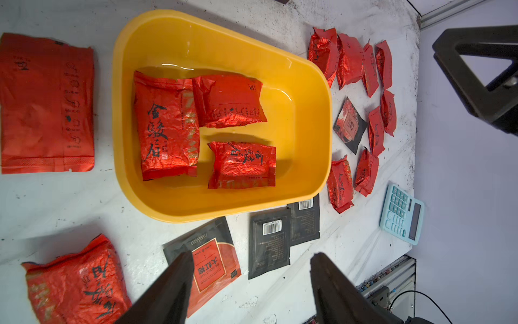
Cam-frame fingertip up/down to face the yellow box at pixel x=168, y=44	up
the red pouch at pixel x=45, y=69 relative offset (hand frame)	left: 17 cm, up: 8 cm, forward: 10 cm
the yellow box side-to-side offset from the gripper axis	left: 8 cm
TCP approach distance the yellow box	14 cm
